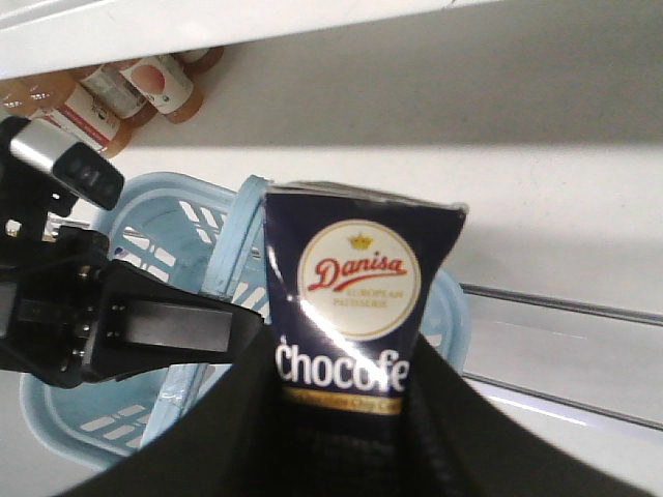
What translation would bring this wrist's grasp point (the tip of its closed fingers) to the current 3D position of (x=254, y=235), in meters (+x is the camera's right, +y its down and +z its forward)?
(-0.040, -0.029, 0.141)

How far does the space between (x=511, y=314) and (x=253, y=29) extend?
28.3cm

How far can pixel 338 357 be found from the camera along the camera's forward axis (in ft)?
0.288

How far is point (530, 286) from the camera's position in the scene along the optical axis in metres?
0.390

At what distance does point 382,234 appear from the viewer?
9.0 centimetres

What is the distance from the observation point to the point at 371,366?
0.286ft

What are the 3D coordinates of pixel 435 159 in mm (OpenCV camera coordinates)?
(102, -73, 503)

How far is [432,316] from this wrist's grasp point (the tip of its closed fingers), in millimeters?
195

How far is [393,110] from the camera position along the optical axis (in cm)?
57.0

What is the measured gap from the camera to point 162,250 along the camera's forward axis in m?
0.451

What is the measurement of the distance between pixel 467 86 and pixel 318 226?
0.491 metres

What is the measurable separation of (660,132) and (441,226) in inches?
16.00

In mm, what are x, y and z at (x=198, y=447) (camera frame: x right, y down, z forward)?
(-17, 28, 67)

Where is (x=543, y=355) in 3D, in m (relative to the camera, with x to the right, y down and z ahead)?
(0.149, 0.086, 0.362)

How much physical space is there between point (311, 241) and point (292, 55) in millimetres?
686

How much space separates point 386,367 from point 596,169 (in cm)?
39.4

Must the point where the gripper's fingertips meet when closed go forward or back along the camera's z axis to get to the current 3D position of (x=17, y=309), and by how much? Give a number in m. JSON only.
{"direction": "forward", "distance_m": 0.093}

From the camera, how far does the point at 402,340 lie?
8.7 cm

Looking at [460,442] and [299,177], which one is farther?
[299,177]

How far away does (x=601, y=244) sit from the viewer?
1.251ft

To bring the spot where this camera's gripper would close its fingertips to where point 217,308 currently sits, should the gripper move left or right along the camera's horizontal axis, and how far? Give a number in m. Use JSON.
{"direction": "left", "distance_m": 0.054}

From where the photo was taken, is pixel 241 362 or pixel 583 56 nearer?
pixel 241 362

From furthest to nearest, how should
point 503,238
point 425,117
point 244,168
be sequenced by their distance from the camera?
point 244,168 → point 425,117 → point 503,238

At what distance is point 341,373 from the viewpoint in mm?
88

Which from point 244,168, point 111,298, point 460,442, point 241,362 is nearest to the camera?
point 460,442

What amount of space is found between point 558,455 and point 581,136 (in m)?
0.428

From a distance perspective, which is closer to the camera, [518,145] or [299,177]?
[518,145]
